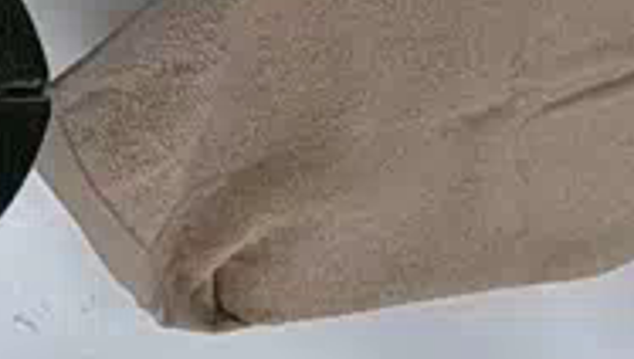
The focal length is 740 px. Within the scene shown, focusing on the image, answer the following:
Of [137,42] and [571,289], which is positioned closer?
[137,42]

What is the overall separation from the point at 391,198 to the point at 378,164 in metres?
0.027

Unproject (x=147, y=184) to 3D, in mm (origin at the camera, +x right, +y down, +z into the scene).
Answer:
(-73, 2, 317)

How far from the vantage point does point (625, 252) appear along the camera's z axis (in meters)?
0.444

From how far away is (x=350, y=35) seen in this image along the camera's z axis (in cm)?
29.8

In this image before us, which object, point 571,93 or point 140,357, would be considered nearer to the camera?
point 571,93

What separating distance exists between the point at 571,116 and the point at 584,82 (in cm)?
2.2

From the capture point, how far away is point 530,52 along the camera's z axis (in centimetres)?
32.6

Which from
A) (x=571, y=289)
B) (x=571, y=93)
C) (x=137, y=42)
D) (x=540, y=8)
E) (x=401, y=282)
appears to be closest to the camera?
(x=137, y=42)

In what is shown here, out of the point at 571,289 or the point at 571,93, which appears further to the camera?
the point at 571,289

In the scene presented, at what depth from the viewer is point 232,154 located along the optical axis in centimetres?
32.4

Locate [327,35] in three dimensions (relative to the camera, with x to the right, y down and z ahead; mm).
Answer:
(4, -59, 296)

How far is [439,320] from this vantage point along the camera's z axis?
18.15 inches

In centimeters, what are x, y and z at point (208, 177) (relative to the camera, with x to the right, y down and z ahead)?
(-4.8, -0.1, 32.9)

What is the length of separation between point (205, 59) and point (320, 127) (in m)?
0.064

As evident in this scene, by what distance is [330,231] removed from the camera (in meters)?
0.370

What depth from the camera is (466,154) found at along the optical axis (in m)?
0.364

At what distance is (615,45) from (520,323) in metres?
0.220

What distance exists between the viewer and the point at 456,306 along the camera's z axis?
0.456m

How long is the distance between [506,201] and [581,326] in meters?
0.163

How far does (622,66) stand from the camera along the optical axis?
1.122 feet

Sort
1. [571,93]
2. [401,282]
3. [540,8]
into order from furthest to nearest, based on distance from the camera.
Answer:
[401,282] > [571,93] > [540,8]

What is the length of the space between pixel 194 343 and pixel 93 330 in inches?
2.26
